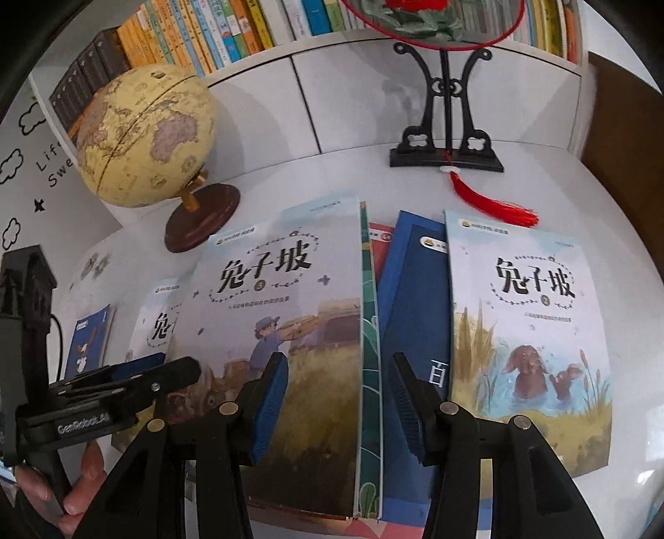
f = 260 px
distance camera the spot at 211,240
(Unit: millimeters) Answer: approx. 247 mm
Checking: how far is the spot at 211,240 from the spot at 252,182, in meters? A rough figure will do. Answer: approx. 0.16 m
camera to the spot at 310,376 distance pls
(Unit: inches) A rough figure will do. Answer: approx. 5 in
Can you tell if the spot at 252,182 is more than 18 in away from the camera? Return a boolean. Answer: false
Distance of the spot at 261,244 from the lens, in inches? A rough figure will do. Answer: approx. 8 in
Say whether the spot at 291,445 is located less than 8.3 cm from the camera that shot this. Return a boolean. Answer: false
